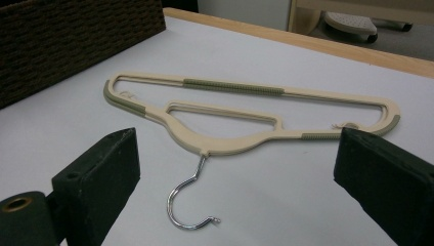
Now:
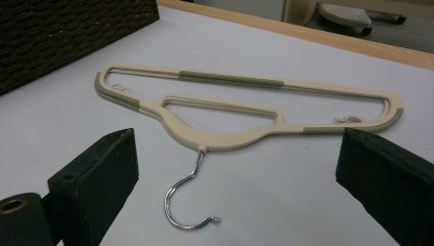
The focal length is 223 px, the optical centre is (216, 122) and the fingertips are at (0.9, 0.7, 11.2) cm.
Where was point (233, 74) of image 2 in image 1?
[235, 82]
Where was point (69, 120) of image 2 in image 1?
[79, 125]
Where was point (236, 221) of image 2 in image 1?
[236, 222]
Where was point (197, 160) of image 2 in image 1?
[199, 164]
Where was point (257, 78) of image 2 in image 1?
[258, 85]
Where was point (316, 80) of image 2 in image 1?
[316, 87]
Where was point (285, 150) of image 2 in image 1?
[284, 154]
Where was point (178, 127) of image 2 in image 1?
[181, 132]
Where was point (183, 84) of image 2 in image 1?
[187, 91]
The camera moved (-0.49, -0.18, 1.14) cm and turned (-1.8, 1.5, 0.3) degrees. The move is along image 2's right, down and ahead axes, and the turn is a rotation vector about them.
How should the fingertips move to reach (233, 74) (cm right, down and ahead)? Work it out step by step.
Same point in image 1: (235, 82)
Lens distortion: small
Corrected for the turn = (235, 82) rotated by (1.8, -1.5, -0.3) degrees = (229, 75)
Disparity in x = 229 - 233 = -4 px, too small to triangulate
Estimated depth ≈ 32.6 cm
Right of the camera = (x - centre x) × depth / focal length = (233 - 216) × 32.6 / 223 = 2.5 cm
Down from the camera = (y - centre y) × depth / focal length = (74 - 122) × 32.6 / 223 = -7.0 cm
Offset = (right, down, depth) - fingertips = (2.5, -7.0, 32.6) - (0.9, 0.7, 11.2) = (1.6, -7.7, 21.4) cm
If I closed now, would that point be between the fingertips? no
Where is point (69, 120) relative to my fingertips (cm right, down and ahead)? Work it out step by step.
Same point in image 1: (79, 125)
Lens distortion: small
Corrected for the turn = (79, 125) rotated by (1.8, -1.5, -0.3) degrees = (71, 119)
Disparity in x = 71 - 69 = 2 px, too small to triangulate
Estimated depth ≈ 28.7 cm
Right of the camera ≈ -19.2 cm
Down from the camera ≈ -0.3 cm
Offset = (right, down, depth) - fingertips = (-19.2, -0.3, 28.7) - (0.9, 0.7, 11.2) = (-20.1, -1.0, 17.5) cm
If I closed now, would that point be between the fingertips? no
